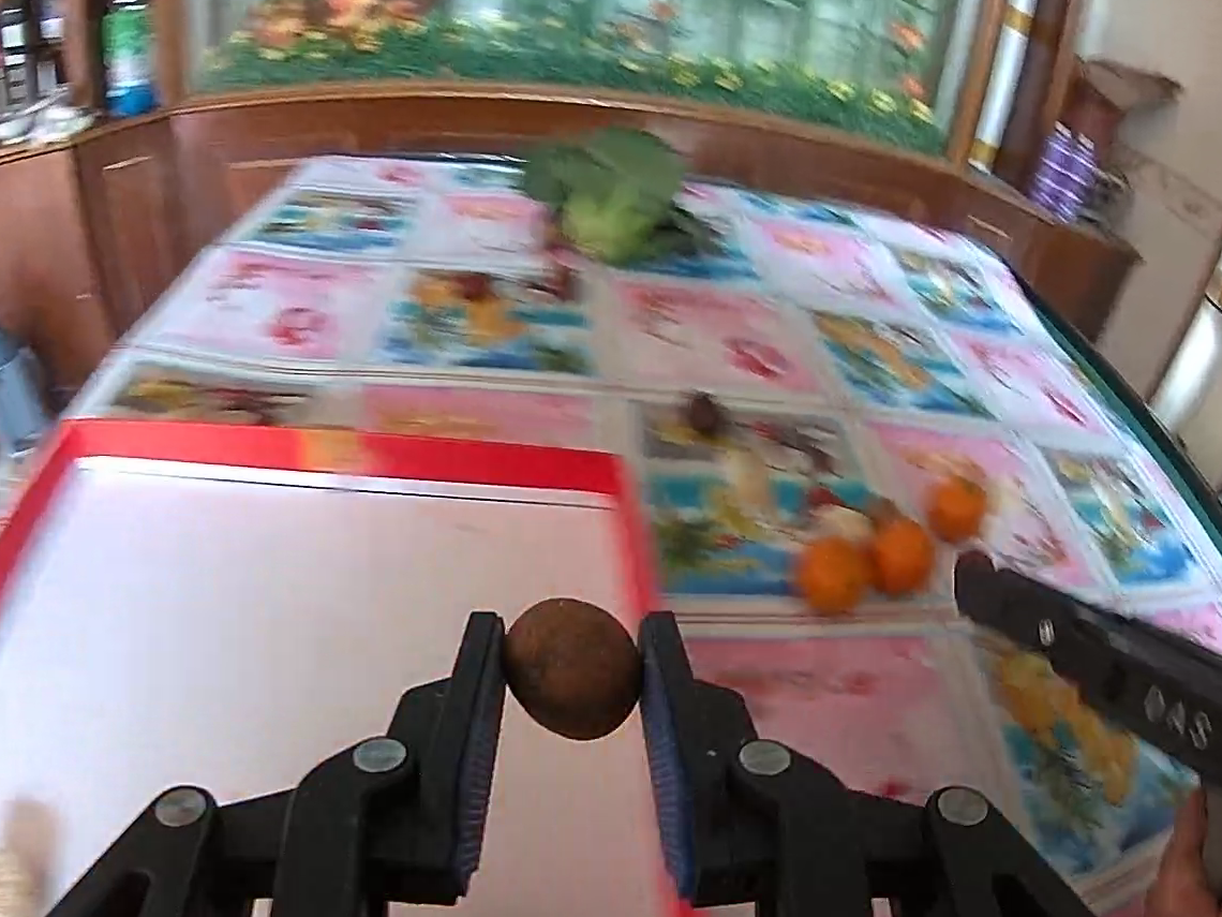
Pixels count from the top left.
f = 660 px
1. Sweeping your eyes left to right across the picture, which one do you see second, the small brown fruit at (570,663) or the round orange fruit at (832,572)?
the round orange fruit
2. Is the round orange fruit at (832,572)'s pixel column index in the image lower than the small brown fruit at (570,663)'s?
no
